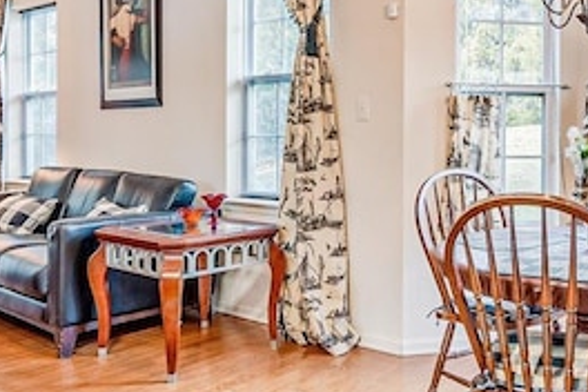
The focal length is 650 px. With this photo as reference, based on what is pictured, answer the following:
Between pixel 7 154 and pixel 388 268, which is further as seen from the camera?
pixel 7 154

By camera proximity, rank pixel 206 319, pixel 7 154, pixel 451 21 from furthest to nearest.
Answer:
pixel 7 154 > pixel 206 319 > pixel 451 21

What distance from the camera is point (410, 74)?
3175 millimetres

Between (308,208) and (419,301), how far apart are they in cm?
75

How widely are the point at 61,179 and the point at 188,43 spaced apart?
4.79ft

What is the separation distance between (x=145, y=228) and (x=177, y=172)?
1037mm

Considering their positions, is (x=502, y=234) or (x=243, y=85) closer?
(x=502, y=234)

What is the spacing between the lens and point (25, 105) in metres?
6.22

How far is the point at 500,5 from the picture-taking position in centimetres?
326

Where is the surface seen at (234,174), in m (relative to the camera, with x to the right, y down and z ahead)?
(-0.32, -0.14, 4.17)

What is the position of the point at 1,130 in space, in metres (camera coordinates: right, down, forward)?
(-2.17, -0.54, 5.68)

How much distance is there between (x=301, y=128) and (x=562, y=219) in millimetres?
1476

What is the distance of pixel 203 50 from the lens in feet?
14.0

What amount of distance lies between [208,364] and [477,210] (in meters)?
2.22

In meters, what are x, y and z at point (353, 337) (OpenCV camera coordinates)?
(0.33, 0.72, 3.46)

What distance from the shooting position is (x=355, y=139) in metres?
3.44

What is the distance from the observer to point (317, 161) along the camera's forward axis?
3.45 m

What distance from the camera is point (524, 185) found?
3351mm

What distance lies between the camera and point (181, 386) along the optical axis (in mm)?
3143

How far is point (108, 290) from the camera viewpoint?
11.9 feet

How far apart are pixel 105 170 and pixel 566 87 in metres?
3.18

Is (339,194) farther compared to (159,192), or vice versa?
(159,192)

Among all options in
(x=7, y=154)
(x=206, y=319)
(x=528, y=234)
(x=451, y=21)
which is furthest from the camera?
(x=7, y=154)
